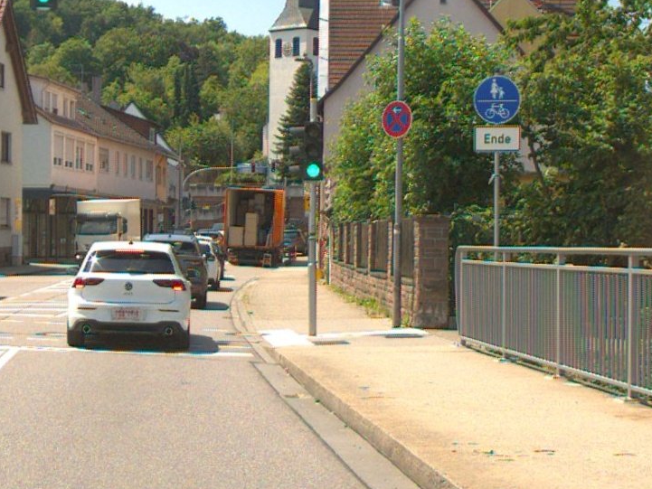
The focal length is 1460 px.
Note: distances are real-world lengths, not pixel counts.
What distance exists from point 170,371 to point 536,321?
423cm

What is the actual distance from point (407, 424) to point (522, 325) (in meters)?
5.93

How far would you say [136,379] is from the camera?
16127 mm

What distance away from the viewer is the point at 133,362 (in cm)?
1819

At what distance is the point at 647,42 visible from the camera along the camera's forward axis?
26.6 metres

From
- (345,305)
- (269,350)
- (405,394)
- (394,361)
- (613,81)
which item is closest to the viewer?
(405,394)

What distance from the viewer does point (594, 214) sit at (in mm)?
23725

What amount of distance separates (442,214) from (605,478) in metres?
15.4

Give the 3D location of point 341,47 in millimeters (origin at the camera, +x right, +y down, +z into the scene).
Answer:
(801, -10112, 79146)

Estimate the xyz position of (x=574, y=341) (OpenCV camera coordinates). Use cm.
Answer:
(252, 94, 1530)

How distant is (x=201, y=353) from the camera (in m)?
20.0

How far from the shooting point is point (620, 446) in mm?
10404

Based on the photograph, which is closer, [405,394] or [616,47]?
[405,394]

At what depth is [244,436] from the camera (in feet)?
38.5

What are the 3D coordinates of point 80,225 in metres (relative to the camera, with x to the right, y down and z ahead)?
(-11.59, -0.85, 68.27)

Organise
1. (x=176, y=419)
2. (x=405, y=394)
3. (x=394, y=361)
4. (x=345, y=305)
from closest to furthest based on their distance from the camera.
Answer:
(x=176, y=419), (x=405, y=394), (x=394, y=361), (x=345, y=305)

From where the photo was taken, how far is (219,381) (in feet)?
53.1

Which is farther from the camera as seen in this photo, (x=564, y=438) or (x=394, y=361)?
(x=394, y=361)

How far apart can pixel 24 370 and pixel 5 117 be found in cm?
5157

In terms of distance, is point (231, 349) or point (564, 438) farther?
point (231, 349)

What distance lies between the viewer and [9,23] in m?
65.9

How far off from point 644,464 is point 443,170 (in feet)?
52.9

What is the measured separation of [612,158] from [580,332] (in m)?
9.01
